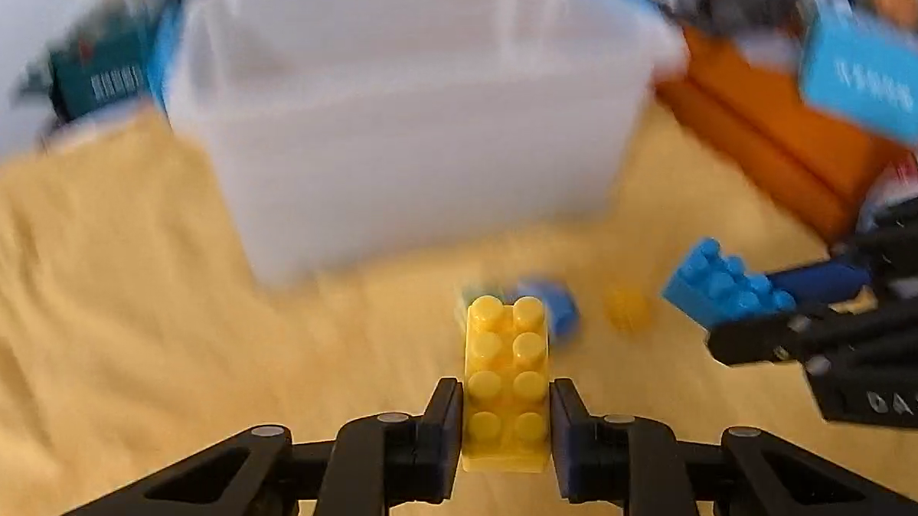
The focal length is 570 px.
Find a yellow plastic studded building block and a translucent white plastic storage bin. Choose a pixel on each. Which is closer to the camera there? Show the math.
Yellow plastic studded building block: at (507, 336), depth ≈ 15.1 cm
Translucent white plastic storage bin: at (367, 105), depth ≈ 24.1 cm
Comparison: 15.1 < 24.1
Closer: yellow plastic studded building block
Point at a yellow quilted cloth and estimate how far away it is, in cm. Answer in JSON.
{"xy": [99, 333], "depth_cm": 26.7}
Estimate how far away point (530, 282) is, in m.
0.317
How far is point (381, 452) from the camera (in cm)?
8.8
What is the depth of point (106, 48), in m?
0.427
